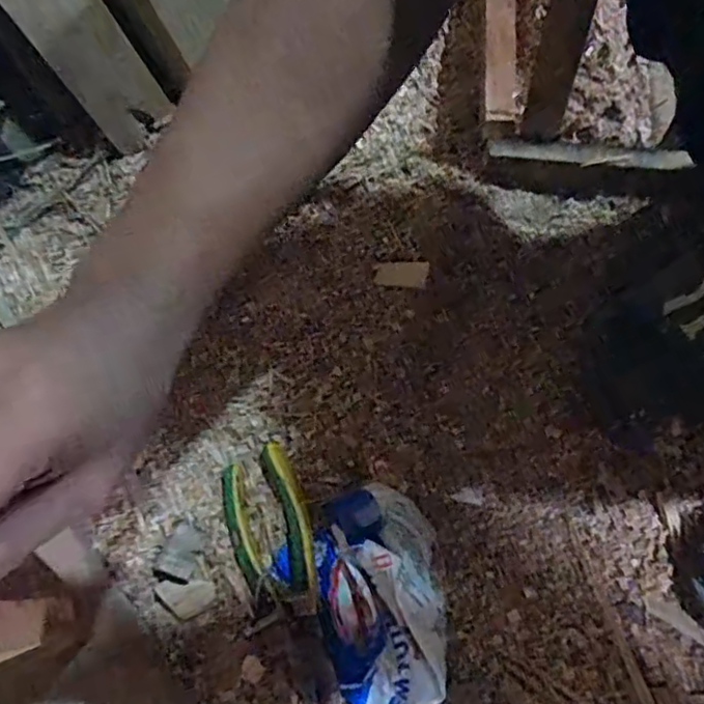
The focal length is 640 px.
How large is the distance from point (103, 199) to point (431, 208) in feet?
0.852

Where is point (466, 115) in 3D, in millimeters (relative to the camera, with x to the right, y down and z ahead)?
(94, -195, 520)

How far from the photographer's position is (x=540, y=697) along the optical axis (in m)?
0.378

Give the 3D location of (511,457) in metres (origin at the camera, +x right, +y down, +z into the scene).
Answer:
(0.109, 0.071, 0.432)

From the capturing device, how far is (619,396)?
453 mm

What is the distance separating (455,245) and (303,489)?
21.0 centimetres

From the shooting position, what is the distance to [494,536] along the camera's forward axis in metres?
0.408

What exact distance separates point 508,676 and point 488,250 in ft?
0.949

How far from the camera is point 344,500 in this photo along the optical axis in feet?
1.347

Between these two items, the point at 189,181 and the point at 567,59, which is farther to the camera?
the point at 567,59

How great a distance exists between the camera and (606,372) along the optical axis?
1.512 ft

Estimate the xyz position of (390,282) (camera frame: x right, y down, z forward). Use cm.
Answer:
(2.8, -5.1, 46.1)

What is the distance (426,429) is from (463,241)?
147 millimetres

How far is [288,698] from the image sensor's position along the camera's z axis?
0.377 m

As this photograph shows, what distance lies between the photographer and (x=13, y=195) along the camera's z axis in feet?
1.652

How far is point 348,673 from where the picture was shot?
0.379m

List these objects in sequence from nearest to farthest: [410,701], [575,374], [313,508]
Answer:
[410,701], [313,508], [575,374]

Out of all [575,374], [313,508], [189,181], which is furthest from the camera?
[575,374]

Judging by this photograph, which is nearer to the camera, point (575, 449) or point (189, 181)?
point (189, 181)

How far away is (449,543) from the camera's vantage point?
402 mm

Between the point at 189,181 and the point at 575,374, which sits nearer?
the point at 189,181

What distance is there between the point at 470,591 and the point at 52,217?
0.417 m

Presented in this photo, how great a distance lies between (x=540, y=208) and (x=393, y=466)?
0.795 ft
